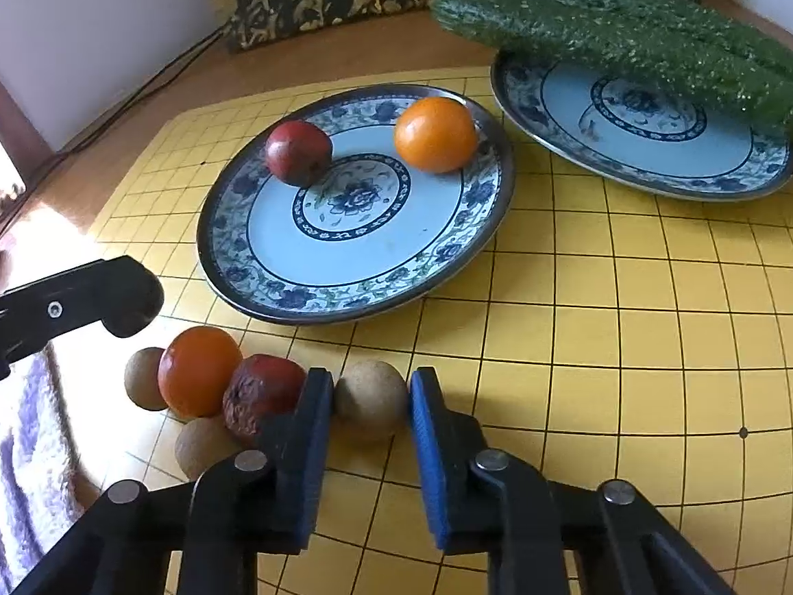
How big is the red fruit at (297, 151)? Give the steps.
Physical size ≈ 3.1 cm
Opposite edges: (277, 179), (317, 126)
Size in the image = sqrt((317 - 277)^2 + (179 - 126)^2) = 66 px
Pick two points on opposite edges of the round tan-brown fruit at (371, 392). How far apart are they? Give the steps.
Physical size ≈ 2.4 cm
Opposite edges: (370, 439), (372, 359)
Size in the image = sqrt((372 - 370)^2 + (439 - 359)^2) = 80 px
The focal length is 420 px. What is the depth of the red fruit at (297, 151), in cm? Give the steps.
Depth = focal length * physical size / size in the image = 420 * 3.1 / 66 = 19.7 cm
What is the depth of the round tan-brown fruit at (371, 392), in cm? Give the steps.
Depth = focal length * physical size / size in the image = 420 * 2.4 / 80 = 12.6 cm
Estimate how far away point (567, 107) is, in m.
0.19
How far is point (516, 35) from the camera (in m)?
0.18
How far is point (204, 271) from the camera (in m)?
0.17
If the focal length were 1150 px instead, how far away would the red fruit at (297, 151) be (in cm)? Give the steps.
Depth = focal length * physical size / size in the image = 1150 * 3.1 / 66 = 54.0 cm
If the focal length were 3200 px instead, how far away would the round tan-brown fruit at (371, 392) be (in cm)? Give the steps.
Depth = focal length * physical size / size in the image = 3200 * 2.4 / 80 = 96.0 cm
